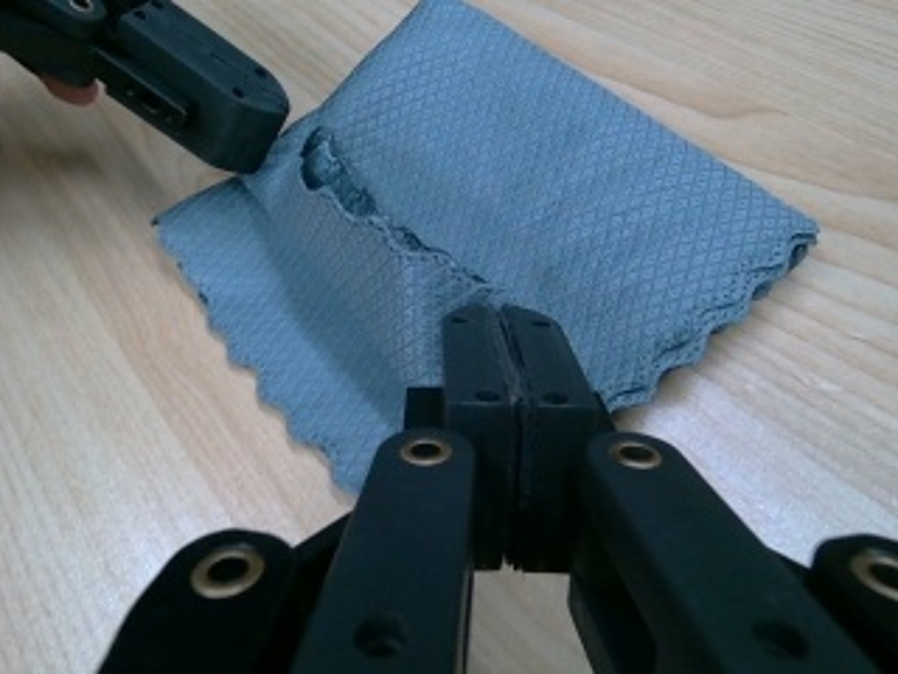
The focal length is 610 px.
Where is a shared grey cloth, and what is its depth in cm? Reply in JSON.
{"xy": [472, 183], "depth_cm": 14.6}
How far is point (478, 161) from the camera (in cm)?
14.8
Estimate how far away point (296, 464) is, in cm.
12.5
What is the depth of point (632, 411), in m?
0.11
